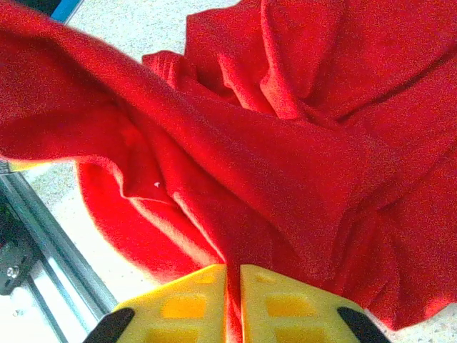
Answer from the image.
<question>What is the remaining forward travel for the fingers to reach the red cloth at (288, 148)?
A) 2.4 centimetres
B) 6.2 centimetres
C) 3.9 centimetres</question>
<answer>B)</answer>
<question>What lateral and vertical jog brings the TCP onto the line toward the red cloth?
A) left 2.7 centimetres; down 2.2 centimetres
B) right 2.7 centimetres; up 2.2 centimetres
C) left 2.7 centimetres; up 2.2 centimetres
D) right 2.7 centimetres; down 2.2 centimetres</question>
<answer>B)</answer>
